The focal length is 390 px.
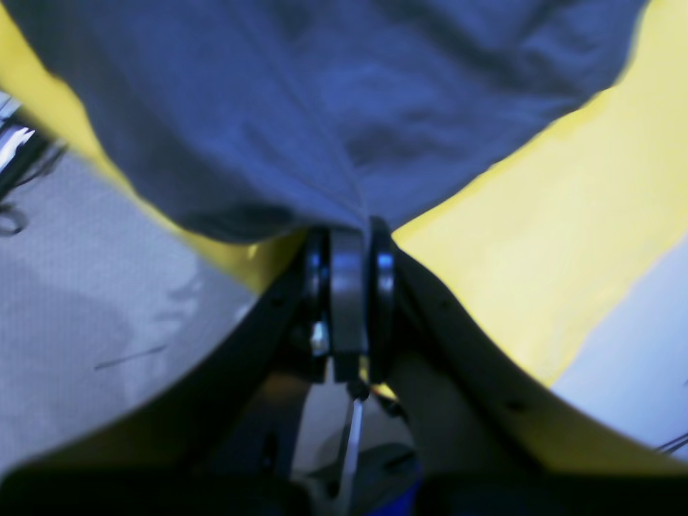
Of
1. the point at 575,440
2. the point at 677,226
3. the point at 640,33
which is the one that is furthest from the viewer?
the point at 677,226

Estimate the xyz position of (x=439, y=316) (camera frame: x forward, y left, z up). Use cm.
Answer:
(7.8, -1.9, -1.2)

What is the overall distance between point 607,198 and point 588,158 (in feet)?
0.135

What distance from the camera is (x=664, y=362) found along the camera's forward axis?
1.337 ft

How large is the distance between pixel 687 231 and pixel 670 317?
0.097 meters

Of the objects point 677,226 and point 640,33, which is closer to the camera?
point 640,33

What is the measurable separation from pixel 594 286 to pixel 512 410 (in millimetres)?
308

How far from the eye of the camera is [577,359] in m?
0.335

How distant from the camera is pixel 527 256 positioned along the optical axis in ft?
0.882

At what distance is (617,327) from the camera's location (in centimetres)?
34.5

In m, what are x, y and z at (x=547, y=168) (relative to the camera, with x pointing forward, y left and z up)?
(0.246, -0.130, 0.057)

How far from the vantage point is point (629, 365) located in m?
0.379

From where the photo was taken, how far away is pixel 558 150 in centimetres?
24.1

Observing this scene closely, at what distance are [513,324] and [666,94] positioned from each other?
191 millimetres

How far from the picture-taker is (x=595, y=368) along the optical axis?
1.157ft

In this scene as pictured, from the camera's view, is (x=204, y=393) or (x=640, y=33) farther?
(x=640, y=33)

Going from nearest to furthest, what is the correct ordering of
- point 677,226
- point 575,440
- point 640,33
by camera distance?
point 575,440, point 640,33, point 677,226

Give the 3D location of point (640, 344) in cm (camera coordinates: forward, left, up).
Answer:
(37.3, -28.9, -8.4)

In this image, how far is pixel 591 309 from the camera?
318 mm

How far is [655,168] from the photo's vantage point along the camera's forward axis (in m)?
0.286

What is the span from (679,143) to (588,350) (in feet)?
0.586

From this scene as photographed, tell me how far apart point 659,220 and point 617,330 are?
0.338 feet

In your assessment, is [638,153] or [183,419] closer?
[183,419]
